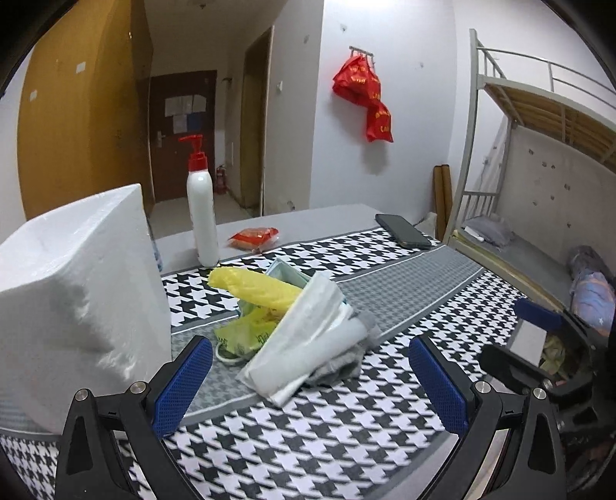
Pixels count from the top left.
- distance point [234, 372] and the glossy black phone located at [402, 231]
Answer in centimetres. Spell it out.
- forty-four centimetres
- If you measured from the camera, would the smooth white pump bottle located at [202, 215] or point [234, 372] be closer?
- point [234, 372]
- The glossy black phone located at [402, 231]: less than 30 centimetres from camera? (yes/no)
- no
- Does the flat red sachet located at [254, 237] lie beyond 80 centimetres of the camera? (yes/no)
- no
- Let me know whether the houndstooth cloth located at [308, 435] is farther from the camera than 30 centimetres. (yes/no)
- no
